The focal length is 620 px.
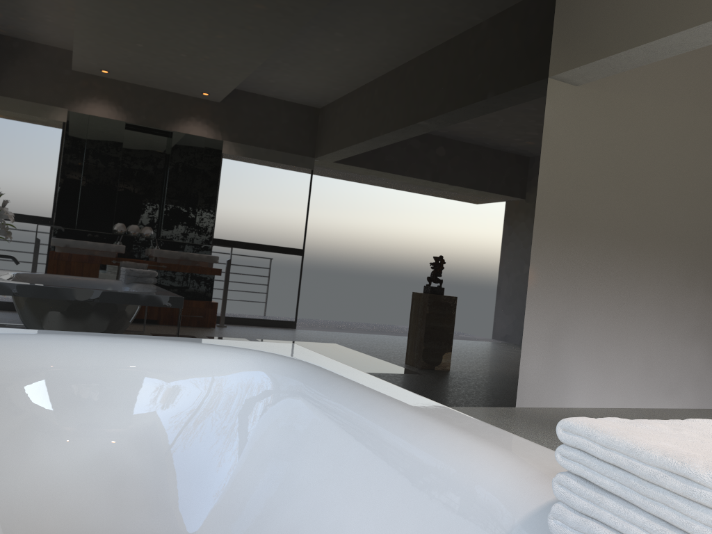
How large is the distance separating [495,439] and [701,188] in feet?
15.7

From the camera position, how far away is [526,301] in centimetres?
428

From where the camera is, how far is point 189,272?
10.8ft

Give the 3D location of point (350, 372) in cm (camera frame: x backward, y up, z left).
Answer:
(-175, -32, 1)

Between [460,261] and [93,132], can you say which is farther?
[460,261]

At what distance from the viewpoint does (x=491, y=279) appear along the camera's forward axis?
415 centimetres

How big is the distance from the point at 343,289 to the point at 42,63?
6.42ft

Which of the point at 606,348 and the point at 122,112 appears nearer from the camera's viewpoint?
the point at 122,112

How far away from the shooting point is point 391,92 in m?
3.79

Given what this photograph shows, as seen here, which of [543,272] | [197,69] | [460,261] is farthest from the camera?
[543,272]

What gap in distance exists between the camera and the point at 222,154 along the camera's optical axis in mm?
3350

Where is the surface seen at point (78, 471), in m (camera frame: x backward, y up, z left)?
(-1.72, -0.59, 0.78)

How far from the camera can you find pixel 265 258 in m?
3.47

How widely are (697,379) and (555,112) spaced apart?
8.40 feet

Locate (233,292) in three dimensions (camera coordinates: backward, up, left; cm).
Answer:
(-339, -17, 68)

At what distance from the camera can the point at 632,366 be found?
4744mm

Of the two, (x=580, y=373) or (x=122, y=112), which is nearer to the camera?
(x=122, y=112)

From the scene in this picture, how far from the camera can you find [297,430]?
5.30ft

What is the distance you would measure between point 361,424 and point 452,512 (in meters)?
0.39

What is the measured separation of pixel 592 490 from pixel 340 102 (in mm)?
3209

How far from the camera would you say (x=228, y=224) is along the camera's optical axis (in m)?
3.37

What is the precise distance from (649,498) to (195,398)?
151cm

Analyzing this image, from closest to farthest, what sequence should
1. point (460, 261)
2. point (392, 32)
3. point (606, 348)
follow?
point (392, 32) → point (460, 261) → point (606, 348)
